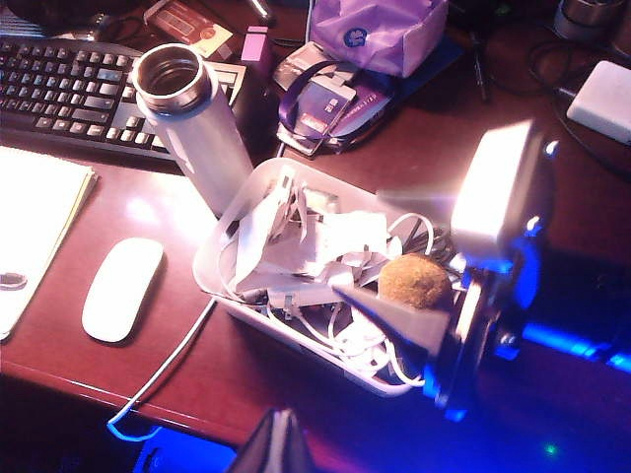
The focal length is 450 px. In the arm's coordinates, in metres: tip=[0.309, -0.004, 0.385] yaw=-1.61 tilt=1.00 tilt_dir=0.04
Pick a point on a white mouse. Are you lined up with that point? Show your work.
White mouse: pixel (128, 268)
Where the gripper would land if lowered straight down: (355, 466)
Offset right in the picture ≈ -0.243 m
Offset up in the picture ≈ 0.187 m
Picture right, in the arm's axes = (cos(yaw), sin(yaw)) = (cos(-1.61), sin(-1.61)) = (-0.039, -0.999)
Picture up, in the arm's axes = (-sin(yaw), cos(yaw)) = (0.999, -0.039)
Move = offset right × picture right + offset up × picture up = -0.243 × (-0.039, -0.999) + 0.187 × (0.999, -0.039) = (0.196, 0.235) m
New position = tip + move = (0.309, -0.004) + (0.196, 0.235) = (0.505, 0.231) m
Length of the move = √(0.196² + 0.235²) = 0.306 m
Lined up (within 0.02 m)? 0.306 ≥ 0.02, so no
